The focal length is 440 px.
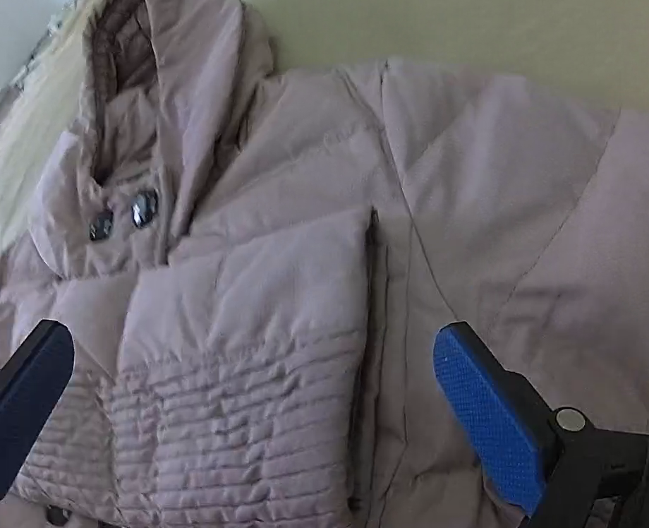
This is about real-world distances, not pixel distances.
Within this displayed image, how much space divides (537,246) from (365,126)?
110 mm

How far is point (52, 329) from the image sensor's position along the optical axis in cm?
9.1

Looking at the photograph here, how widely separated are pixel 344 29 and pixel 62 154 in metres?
0.28

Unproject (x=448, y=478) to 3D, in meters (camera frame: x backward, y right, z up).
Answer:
(-0.130, 0.043, -0.072)

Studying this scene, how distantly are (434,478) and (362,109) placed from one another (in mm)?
179

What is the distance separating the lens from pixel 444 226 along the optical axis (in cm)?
17.1

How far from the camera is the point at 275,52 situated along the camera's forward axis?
0.35 m

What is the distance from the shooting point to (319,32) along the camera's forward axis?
337 millimetres

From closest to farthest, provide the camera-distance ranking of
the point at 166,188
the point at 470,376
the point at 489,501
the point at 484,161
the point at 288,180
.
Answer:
the point at 470,376
the point at 489,501
the point at 484,161
the point at 288,180
the point at 166,188

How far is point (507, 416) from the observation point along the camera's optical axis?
7.6 cm

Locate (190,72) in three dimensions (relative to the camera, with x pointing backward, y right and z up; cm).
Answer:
(-30.4, -10.2, 14.8)

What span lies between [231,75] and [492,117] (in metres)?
0.19

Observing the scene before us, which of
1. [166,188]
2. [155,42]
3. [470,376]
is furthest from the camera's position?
[155,42]

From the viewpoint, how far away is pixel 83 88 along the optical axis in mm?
381

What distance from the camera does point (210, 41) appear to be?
0.30 meters

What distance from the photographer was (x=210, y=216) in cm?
24.6

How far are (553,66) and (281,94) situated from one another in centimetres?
17.0

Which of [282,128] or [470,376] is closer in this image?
[470,376]

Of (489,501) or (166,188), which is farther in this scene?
(166,188)

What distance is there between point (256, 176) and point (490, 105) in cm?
13.2

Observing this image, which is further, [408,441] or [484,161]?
[484,161]

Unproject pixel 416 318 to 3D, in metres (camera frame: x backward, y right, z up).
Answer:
(-0.162, 0.035, -0.021)

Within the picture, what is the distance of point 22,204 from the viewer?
0.46 m
